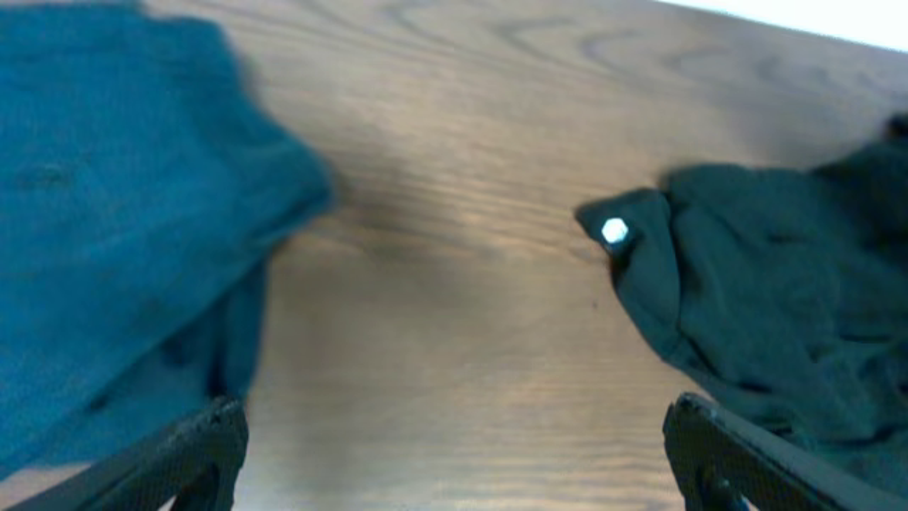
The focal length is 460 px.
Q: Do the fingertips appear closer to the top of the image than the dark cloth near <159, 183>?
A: No.
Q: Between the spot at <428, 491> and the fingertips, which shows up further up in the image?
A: The fingertips are further up in the image.
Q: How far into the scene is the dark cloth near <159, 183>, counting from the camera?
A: Maybe 0.249 m.
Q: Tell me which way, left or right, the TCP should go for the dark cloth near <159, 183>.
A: Left, as far as I can tell.
